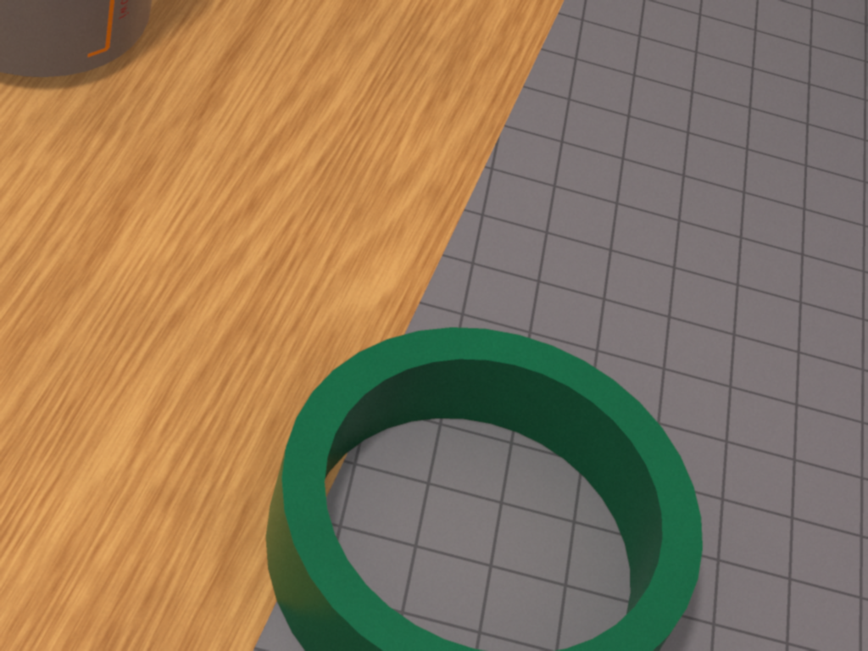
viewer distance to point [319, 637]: 15 in.
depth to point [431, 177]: 19 in.
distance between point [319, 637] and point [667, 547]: 3 in.
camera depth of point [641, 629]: 15 in.
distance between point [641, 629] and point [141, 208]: 7 in.
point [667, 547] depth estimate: 16 in.
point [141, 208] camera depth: 18 in.
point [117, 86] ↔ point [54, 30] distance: 1 in.
